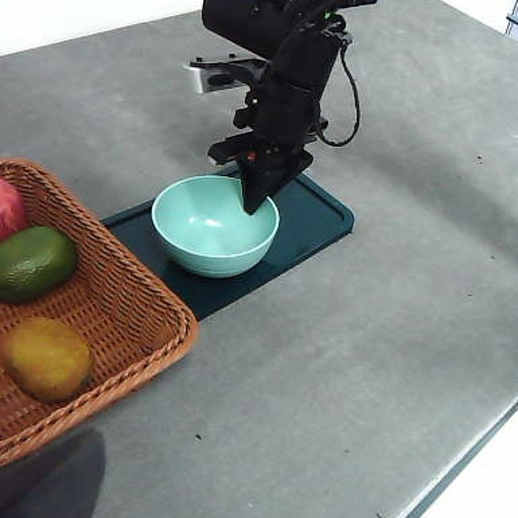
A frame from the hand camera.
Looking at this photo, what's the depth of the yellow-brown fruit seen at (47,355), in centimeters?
Around 46.2cm.
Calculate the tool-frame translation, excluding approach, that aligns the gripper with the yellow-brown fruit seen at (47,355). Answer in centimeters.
Left 21.6cm / down 13.3cm.
